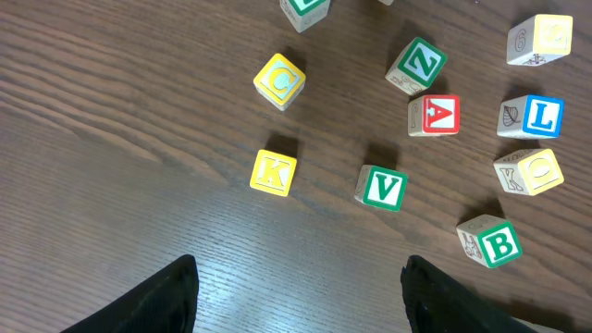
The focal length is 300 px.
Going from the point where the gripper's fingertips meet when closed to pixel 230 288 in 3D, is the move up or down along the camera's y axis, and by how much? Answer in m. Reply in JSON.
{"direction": "down", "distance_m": 0.071}

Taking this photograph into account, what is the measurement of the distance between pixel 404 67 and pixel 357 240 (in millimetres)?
147

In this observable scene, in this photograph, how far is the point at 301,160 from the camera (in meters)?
0.26

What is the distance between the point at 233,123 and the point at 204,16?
95mm

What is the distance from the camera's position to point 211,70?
0.838ft

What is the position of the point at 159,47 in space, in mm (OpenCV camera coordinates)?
(-118, -102, 254)

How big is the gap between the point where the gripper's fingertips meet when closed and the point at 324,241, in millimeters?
170

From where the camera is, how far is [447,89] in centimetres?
26.1

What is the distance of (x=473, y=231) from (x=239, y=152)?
0.670 ft

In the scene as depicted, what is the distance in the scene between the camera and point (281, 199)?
0.850 ft

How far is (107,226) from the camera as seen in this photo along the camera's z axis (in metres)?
0.26

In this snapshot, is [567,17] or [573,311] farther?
[573,311]

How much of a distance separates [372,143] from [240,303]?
18.0cm

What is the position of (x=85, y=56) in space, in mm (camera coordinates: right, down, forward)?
(-181, -94, 253)

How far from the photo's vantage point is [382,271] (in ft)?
0.86

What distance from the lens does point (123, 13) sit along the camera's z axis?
253 millimetres

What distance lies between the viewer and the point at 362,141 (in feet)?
0.85

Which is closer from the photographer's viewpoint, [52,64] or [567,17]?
[567,17]

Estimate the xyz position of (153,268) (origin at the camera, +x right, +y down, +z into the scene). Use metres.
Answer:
(-0.125, 0.088, 0.258)

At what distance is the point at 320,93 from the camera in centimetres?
25.8

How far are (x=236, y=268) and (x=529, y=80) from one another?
0.31 m

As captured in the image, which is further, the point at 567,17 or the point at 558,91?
the point at 558,91

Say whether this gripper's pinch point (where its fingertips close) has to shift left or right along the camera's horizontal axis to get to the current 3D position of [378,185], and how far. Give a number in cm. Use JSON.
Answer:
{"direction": "right", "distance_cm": 6.2}

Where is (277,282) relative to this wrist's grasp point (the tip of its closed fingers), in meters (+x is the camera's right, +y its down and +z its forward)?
(-0.018, 0.067, 0.165)

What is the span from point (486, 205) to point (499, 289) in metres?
0.08
